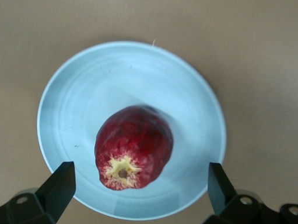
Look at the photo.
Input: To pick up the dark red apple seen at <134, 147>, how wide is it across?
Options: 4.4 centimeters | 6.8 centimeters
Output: 6.8 centimeters
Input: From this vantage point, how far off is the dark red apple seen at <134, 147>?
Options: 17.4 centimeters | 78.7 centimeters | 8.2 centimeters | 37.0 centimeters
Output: 17.4 centimeters
